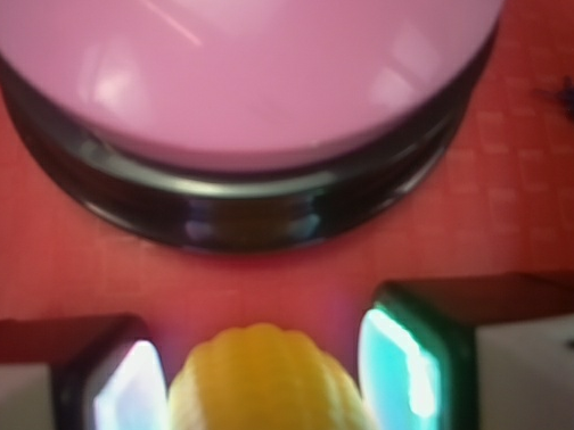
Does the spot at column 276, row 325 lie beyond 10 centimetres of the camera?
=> no
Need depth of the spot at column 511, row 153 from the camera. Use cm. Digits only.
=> 7.8
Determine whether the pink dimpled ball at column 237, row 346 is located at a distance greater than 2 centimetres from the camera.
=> not in the image
